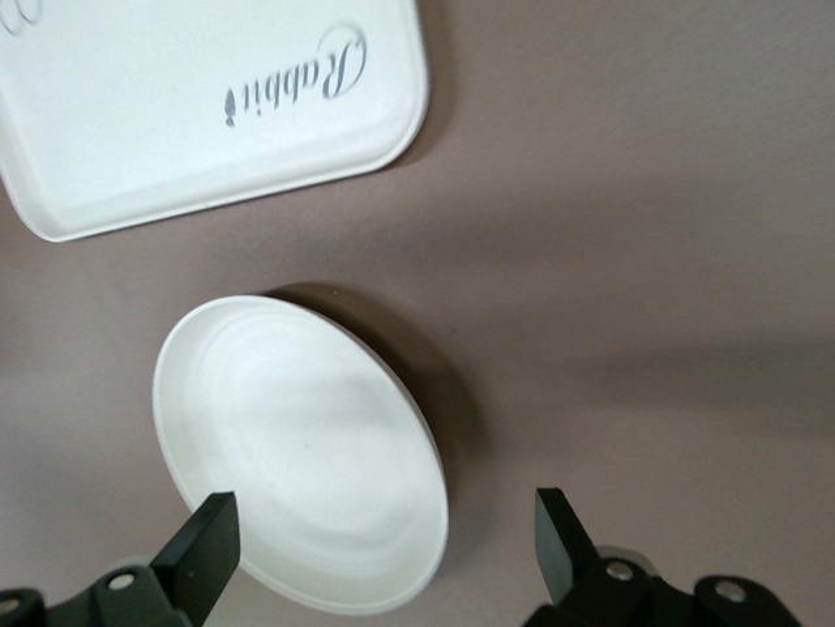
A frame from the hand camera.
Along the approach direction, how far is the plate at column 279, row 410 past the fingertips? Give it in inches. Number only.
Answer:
5.3
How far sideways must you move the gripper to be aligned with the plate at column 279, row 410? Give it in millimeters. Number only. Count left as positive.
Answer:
71
